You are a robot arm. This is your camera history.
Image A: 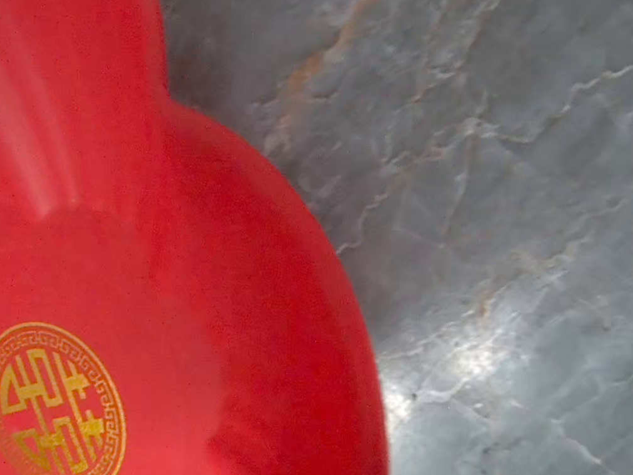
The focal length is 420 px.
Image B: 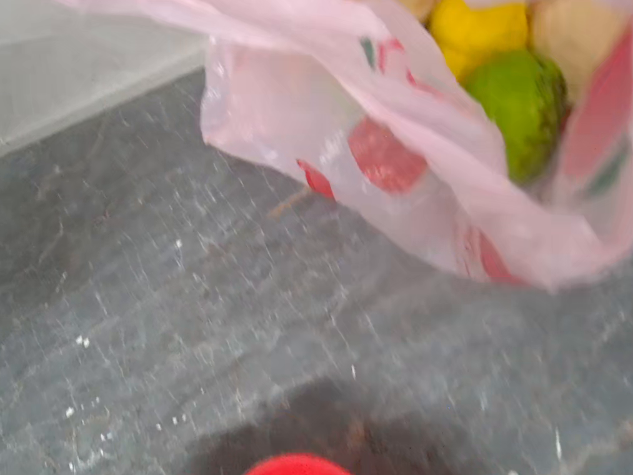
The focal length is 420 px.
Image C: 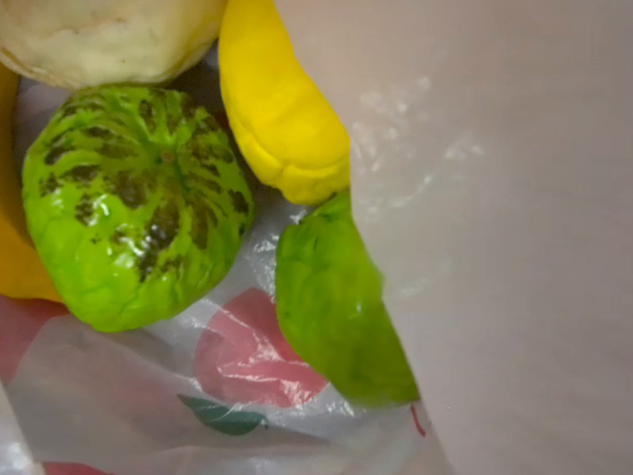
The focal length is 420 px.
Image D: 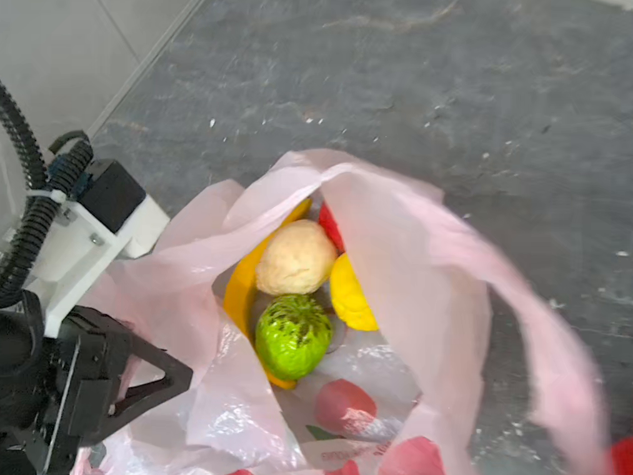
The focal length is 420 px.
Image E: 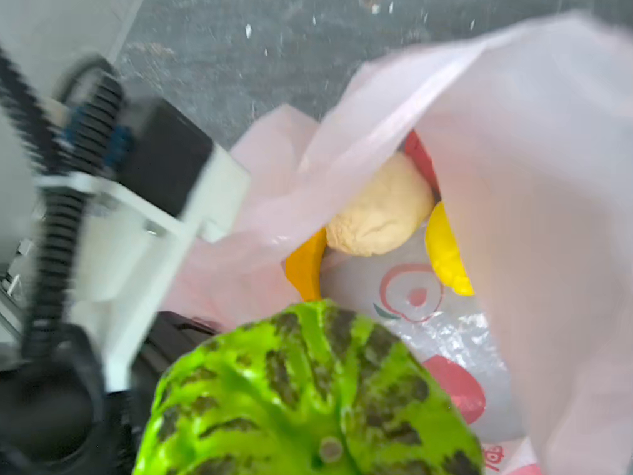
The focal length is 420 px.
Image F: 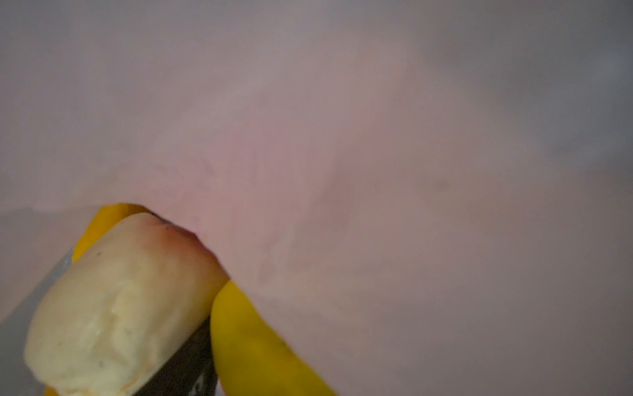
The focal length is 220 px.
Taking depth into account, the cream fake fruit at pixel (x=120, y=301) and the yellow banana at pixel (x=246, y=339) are 0.04 metres apart.
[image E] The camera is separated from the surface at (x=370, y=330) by 0.08 metres.
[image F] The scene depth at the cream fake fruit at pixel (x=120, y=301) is 0.07 metres.
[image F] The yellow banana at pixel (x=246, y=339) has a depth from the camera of 0.07 metres.
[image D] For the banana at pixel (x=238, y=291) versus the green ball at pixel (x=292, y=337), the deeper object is the banana.
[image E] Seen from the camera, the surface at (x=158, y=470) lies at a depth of 0.06 metres.
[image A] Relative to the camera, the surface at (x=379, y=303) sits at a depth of 0.14 metres.
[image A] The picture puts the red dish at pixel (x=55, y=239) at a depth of 0.14 metres.
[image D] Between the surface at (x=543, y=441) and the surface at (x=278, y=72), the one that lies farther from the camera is the surface at (x=278, y=72).
